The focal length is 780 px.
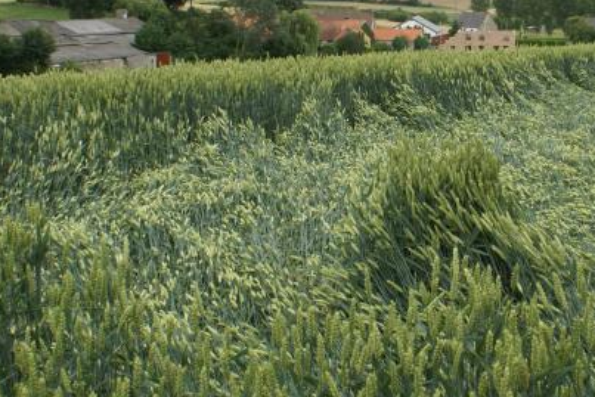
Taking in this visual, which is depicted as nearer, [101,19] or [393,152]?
[393,152]

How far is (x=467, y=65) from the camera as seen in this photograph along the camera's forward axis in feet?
33.0

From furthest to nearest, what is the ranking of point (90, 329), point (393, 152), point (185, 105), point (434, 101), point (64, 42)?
point (64, 42)
point (434, 101)
point (185, 105)
point (393, 152)
point (90, 329)

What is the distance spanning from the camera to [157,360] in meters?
2.29

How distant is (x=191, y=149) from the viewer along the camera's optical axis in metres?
6.97

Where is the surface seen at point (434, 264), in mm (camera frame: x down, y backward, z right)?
(241, -2832, 498)

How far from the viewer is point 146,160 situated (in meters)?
6.83

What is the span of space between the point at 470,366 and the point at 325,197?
3.03 m

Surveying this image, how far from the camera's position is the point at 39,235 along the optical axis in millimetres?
3389

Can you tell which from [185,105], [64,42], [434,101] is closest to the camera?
[185,105]

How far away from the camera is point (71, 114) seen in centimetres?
700

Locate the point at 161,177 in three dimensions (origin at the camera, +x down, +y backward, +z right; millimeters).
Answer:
(-160, -5914, -971)

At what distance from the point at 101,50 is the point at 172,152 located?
223 ft

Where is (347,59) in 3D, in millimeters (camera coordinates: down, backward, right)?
(-1877, -10526, 675)

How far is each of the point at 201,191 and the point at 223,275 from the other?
169cm

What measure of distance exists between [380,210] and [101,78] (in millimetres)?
4928

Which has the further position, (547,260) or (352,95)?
(352,95)

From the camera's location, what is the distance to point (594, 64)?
11.8 metres

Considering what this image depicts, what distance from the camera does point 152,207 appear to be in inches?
193

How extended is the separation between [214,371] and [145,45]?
7563 centimetres

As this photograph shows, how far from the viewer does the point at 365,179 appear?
5263 mm

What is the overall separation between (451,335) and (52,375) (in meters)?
1.07

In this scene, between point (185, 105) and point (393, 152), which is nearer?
point (393, 152)
